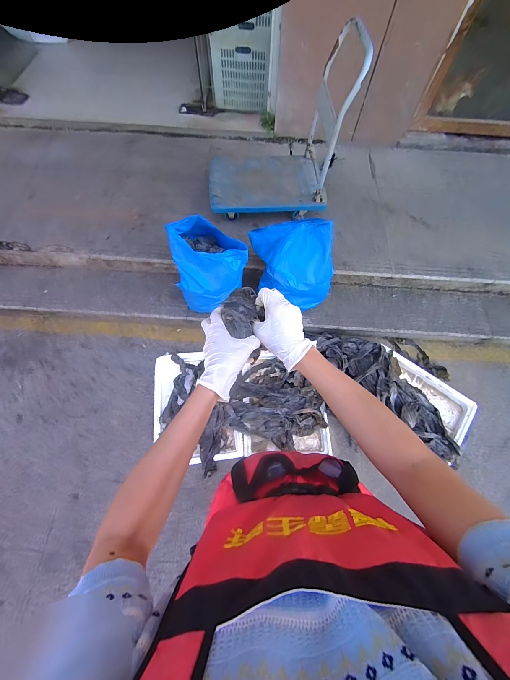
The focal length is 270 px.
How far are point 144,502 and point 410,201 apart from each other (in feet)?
7.351

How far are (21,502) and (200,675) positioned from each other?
5.575 ft

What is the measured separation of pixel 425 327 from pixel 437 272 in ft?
1.120

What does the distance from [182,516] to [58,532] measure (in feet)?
1.907

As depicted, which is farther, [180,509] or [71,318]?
[71,318]

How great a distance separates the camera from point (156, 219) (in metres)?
1.767

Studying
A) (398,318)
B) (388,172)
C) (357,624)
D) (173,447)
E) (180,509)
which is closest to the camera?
(357,624)

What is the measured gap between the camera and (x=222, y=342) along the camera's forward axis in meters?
0.426

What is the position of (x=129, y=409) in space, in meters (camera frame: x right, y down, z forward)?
(-0.695, 0.386, 1.509)

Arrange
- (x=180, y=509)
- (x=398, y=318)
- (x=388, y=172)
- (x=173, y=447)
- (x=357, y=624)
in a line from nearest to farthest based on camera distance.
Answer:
(x=357, y=624)
(x=173, y=447)
(x=180, y=509)
(x=398, y=318)
(x=388, y=172)

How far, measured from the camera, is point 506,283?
165.5cm

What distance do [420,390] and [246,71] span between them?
7.950 feet

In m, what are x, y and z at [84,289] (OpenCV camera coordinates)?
(-1.058, -0.310, 1.689)

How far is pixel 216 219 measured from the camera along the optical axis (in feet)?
5.744

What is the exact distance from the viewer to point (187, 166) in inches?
76.66

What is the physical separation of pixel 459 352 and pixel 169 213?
2028mm

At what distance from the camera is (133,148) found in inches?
79.20

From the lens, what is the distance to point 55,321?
167.3 cm

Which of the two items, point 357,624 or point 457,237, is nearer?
point 357,624

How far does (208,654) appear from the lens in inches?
6.94

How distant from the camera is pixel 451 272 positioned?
163.4 centimetres

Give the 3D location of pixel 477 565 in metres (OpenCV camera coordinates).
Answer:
(0.181, 0.184, 0.222)

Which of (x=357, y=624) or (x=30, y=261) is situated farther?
(x=30, y=261)
